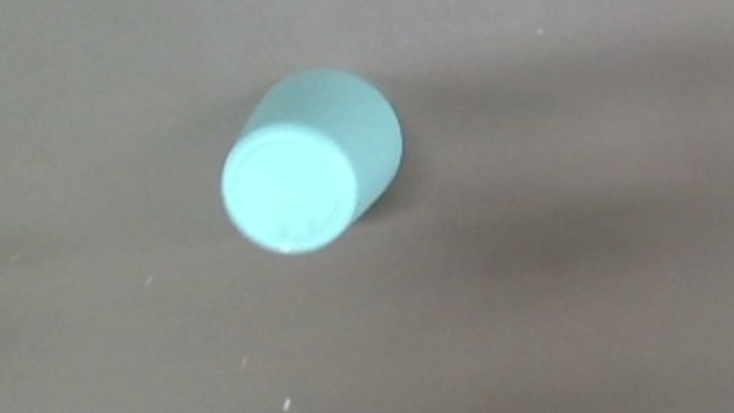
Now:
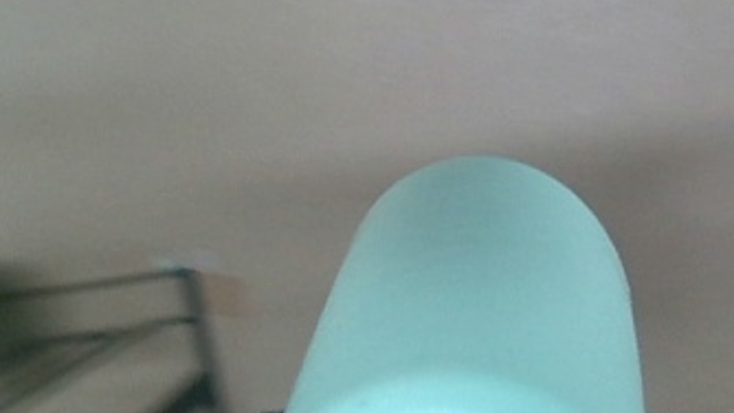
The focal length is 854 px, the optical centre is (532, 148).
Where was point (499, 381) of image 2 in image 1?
moved
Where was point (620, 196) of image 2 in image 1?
[109, 22]
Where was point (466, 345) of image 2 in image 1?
moved
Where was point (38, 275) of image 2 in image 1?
out of view
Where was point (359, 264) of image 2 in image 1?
moved
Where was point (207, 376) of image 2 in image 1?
out of view
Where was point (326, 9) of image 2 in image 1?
out of view
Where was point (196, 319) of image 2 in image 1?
out of view
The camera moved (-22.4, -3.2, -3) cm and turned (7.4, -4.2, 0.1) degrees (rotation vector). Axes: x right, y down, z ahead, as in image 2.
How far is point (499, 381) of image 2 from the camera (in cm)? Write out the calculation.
In image 1: it moved, so can't triangulate
Estimated depth ≈ 11.0 cm
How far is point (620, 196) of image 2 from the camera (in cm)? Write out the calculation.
In image 1: (109, 22)
Lens distortion: small
Corrected for the turn = (109, 22) rotated by (-7.4, 4.2, -0.1) degrees = (188, 136)
Shift in x = 188 - 620 = -432 px
Pixels from centre = 188 - 532 = -344 px
Depth = (focal length × move right - pixels from centre × move ahead) / shift = (854 × (-22.4) - (-344) × (-3)) / (-432) = (-19129.6 - 1032) / (-432) = -20161.6 / (-432) = 46.7 cm
